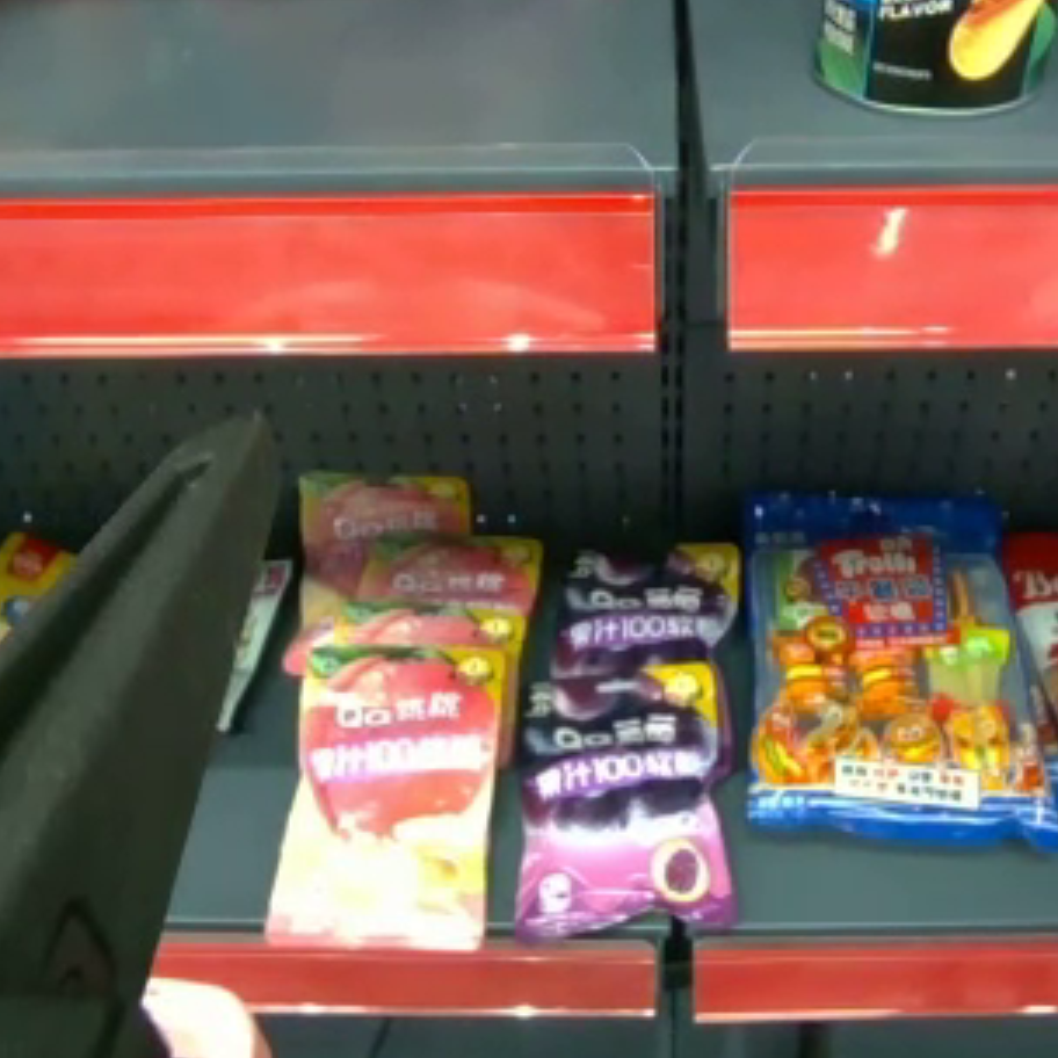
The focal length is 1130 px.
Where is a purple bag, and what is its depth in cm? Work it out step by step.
Pixel: (628, 788)
Endpoints: (523, 739), (731, 743)
Size in the image = √((731 − 523)² + (743 − 739)²) = 208 px
Actual size ≈ 11.7 cm
Depth = focal length × actual size ÷ size in the image = 1130 × 11.7 ÷ 208 = 63.6 cm
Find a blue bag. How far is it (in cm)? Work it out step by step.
Pixel: (889, 669)
Endpoints: (753, 673), (1024, 673)
Size in the image = 1024 − 753 = 271 px
Actual size ≈ 15.6 cm
Depth = focal length × actual size ÷ size in the image = 1130 × 15.6 ÷ 271 = 65.0 cm
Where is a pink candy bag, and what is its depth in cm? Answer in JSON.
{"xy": [391, 788], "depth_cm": 59.7}
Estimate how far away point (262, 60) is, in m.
0.345
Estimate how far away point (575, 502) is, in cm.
74.8
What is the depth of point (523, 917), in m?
0.565
